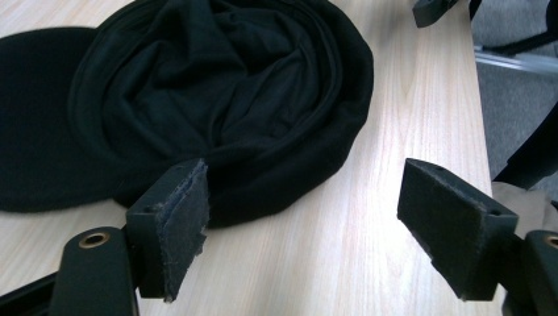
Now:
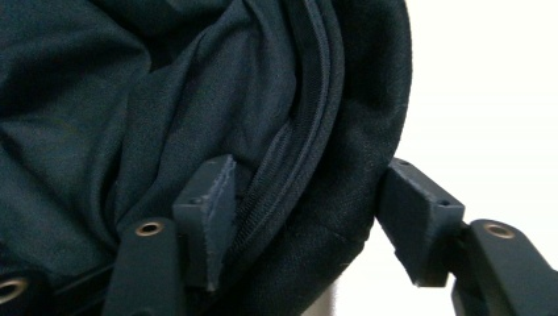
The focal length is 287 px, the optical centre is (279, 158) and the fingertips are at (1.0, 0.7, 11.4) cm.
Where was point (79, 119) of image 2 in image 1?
[204, 95]
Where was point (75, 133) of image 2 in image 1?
[200, 101]
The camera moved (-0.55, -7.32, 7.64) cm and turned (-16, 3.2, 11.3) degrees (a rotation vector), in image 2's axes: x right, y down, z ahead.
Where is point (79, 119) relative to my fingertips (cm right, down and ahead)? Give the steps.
Match in image 1: (204, 95)
Lens distortion: small
Corrected for the turn = (204, 95) rotated by (16, -3.2, -11.3) degrees = (157, 22)
Parallax in y = 22 − 119 = -97 px
Pixels from centre = 22 − 158 = -136 px
Depth = (focal length × move down − pixels from centre × move ahead) ÷ parallax = (287 × (-7.32) − (-136) × 7.64) ÷ (-97) = (-2100.84 − (-1039.04)) ÷ (-97) = -1061.8 ÷ (-97) = 10.9 cm
Right of the camera = (x − centre x) × depth ÷ focal length = (79 − 279) × 10.9 ÷ 287 = -7.6 cm
Down from the camera = (y − centre y) × depth ÷ focal length = (119 − 158) × 10.9 ÷ 287 = -1.5 cm
From the fingertips = (right, down, depth) − fingertips = (-7.6, -1.5, 10.9) − (1.0, 0.7, 11.4) = (-8.6, -2.2, -0.5) cm
Would the fingertips close on that exact spot? no
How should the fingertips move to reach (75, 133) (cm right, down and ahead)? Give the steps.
Match in image 1: (200, 101)
Lens distortion: small
Corrected for the turn = (200, 101) rotated by (16, -3.2, -11.3) degrees = (155, 30)
Parallax in y = 30 − 133 = -103 px
Pixels from centre = 30 − 158 = -128 px
Depth = (focal length × move down − pixels from centre × move ahead) ÷ parallax = (287 × (-7.32) − (-128) × 7.64) ÷ (-103) = (-2100.84 − (-977.92)) ÷ (-103) = -1122.92 ÷ (-103) = 10.9 cm
Right of the camera = (x − centre x) × depth ÷ focal length = (75 − 279) × 10.9 ÷ 287 = -7.7 cm
Down from the camera = (y − centre y) × depth ÷ focal length = (133 − 158) × 10.9 ÷ 287 = -0.9 cm
From the fingertips = (right, down, depth) − fingertips = (-7.7, -0.9, 10.9) − (1.0, 0.7, 11.4) = (-8.7, -1.6, -0.5) cm
Would the fingertips close on that exact spot? no
